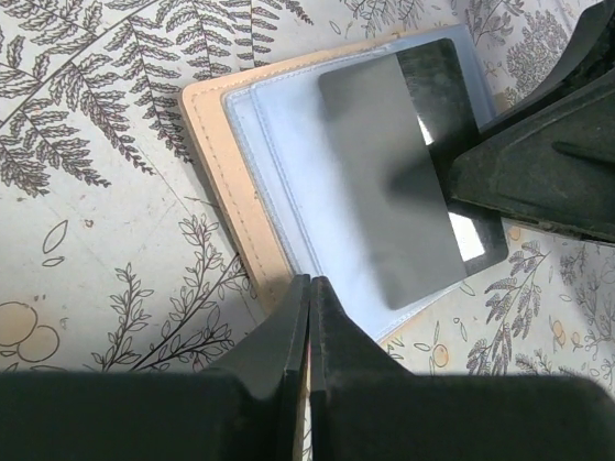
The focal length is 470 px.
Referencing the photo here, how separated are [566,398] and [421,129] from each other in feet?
0.483

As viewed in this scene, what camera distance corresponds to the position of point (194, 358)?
131mm

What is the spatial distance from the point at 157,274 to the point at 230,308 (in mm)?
24

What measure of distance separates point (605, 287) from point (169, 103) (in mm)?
287

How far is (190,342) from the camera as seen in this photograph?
13.2 cm

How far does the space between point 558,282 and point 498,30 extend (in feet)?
0.491

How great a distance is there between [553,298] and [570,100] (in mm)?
144

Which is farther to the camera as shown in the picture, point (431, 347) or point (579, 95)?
point (431, 347)

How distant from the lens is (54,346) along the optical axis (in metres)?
0.112

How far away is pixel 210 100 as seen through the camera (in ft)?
0.463

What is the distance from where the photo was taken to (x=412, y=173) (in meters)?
0.168

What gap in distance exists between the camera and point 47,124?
12.0 centimetres

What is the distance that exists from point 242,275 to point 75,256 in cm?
4.7

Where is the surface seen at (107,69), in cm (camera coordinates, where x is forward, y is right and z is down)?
(13.1, -5.6, -4.5)

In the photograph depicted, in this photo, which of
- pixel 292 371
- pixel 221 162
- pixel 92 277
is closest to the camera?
pixel 292 371

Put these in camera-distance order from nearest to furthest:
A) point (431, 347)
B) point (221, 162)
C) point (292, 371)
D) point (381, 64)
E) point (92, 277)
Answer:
1. point (292, 371)
2. point (92, 277)
3. point (221, 162)
4. point (381, 64)
5. point (431, 347)

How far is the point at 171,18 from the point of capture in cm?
14.6

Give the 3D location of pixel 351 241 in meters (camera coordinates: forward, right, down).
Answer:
(0.159, 0.015, 0.004)

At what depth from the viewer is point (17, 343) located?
10.8 cm

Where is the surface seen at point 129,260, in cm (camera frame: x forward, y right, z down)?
(12.6, -4.7, 0.8)

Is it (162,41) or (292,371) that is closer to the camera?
(292,371)

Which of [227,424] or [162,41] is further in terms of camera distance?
[162,41]

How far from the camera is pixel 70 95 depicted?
0.124m
